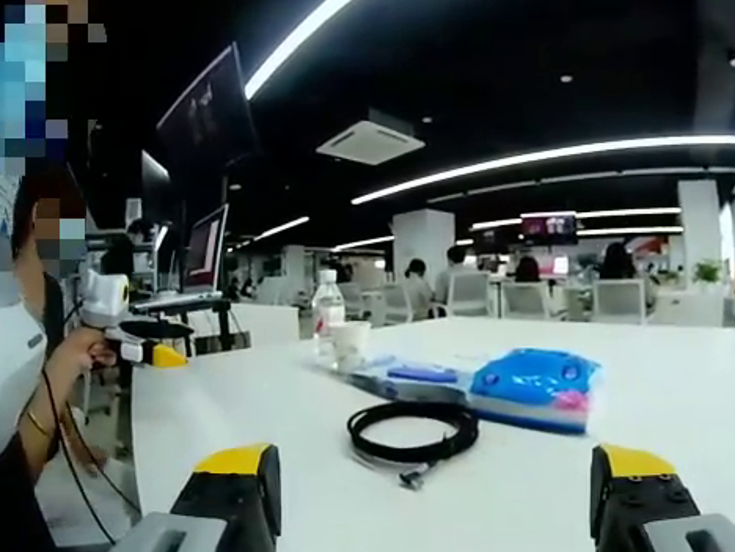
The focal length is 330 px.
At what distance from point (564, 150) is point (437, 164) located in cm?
178.3

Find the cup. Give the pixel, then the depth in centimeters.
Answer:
(351,343), 56.2 centimeters

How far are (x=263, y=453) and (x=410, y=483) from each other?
0.170 meters

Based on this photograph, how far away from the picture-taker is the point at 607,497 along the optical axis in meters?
0.057

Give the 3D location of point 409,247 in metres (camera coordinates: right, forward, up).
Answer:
(0.643, 5.184, 0.442)

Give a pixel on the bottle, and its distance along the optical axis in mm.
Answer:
(327, 310), 605 mm

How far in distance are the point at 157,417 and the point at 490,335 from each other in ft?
2.728

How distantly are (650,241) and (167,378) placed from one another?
5723 millimetres

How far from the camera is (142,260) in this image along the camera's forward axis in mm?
3933

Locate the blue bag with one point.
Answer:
(533, 381)

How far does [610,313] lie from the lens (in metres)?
2.127

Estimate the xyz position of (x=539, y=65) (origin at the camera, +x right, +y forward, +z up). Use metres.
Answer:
(1.405, 2.260, 1.932)

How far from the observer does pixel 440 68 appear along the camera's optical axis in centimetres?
253.8

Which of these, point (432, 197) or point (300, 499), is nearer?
point (300, 499)

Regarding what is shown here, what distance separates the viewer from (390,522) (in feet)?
0.576

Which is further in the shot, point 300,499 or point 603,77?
point 603,77

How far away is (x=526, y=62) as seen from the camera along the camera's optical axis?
2.266 m

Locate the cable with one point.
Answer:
[412, 431]

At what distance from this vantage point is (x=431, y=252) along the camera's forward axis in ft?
16.917

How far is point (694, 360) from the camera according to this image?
378 millimetres

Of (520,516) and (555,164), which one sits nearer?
(520,516)
